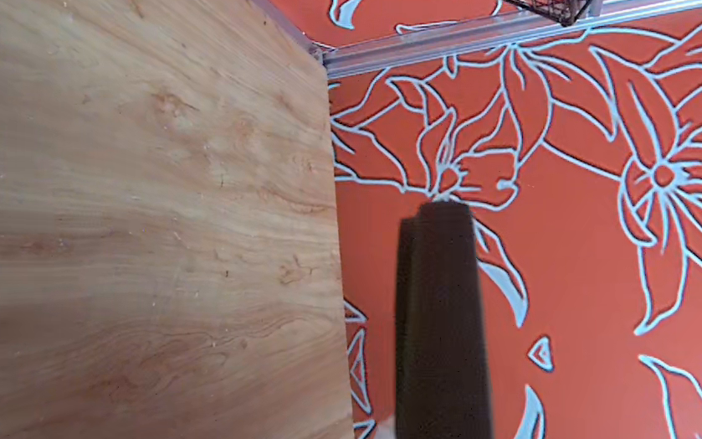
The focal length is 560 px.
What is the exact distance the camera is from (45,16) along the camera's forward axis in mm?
358

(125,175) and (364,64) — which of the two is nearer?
(125,175)

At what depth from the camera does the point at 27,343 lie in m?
0.332

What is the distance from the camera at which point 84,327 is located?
1.209ft

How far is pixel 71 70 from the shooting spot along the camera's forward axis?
374 mm

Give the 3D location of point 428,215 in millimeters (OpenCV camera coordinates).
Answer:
(13, -1, 89)

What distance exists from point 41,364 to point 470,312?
1.068 feet

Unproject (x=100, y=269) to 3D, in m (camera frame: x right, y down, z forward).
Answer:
(-0.154, 0.026, 0.384)

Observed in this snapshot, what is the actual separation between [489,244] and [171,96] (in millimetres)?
496

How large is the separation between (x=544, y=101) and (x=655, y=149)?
16.5cm

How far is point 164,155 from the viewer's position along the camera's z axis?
45.4 centimetres

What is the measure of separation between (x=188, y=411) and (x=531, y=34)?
642 millimetres

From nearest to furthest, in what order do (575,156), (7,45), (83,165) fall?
(7,45) → (83,165) → (575,156)

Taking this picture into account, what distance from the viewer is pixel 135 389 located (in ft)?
1.330

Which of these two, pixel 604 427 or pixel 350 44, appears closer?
pixel 604 427

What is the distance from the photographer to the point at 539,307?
30.47 inches

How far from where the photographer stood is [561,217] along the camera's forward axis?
76.9 centimetres

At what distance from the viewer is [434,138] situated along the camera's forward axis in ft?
2.749

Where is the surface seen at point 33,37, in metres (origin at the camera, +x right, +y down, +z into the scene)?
(-0.183, -0.102, 0.349)

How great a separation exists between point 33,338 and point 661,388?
0.704 metres

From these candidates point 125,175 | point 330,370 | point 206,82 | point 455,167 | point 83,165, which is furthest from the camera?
point 455,167

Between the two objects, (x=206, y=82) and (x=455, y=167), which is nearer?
(x=206, y=82)

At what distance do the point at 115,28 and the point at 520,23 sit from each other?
0.572m
